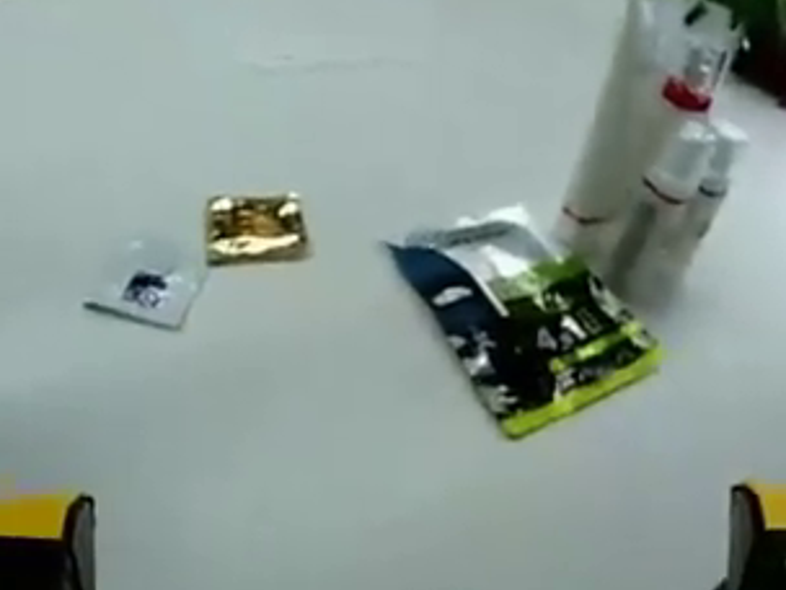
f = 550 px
**Question:** Would you mind estimating how wide the square gold foil packet is?
**Answer:** 6.5cm

**Question:** What's the distance to the square gold foil packet from the camera position?
**Answer:** 34.8cm

